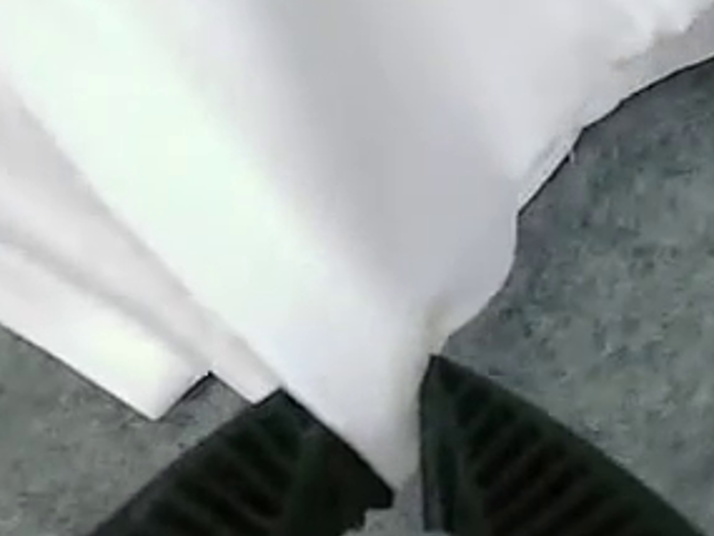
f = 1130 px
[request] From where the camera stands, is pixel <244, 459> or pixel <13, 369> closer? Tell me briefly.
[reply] Weighing pixel <244, 459> against pixel <13, 369> for camera distance, the nearer is pixel <244, 459>.
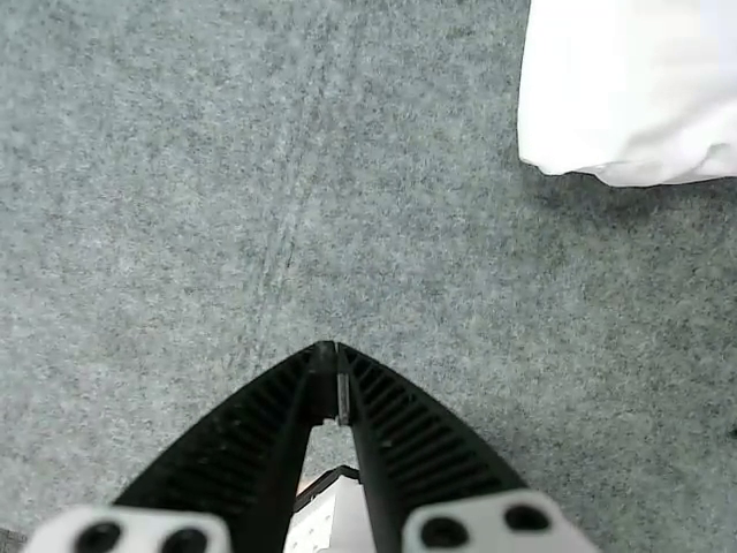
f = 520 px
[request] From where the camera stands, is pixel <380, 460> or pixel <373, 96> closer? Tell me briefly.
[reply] Weighing pixel <380, 460> against pixel <373, 96> for camera distance, the nearer is pixel <380, 460>.
